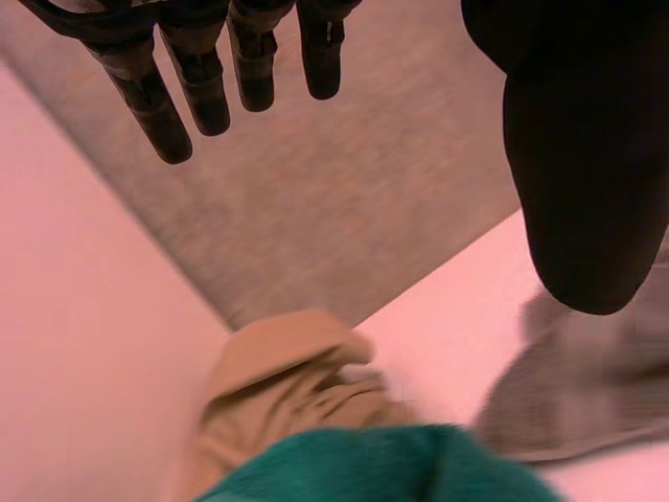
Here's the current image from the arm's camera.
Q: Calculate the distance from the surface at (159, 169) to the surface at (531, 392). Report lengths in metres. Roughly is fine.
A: Around 0.56 m
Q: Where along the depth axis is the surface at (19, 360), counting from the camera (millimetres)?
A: Around 373 mm
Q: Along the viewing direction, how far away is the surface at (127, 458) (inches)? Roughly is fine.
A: Around 16 in
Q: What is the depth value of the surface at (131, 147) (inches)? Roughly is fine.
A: Around 24 in
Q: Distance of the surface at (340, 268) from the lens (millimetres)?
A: Around 665 mm
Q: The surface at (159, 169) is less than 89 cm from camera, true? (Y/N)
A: Y
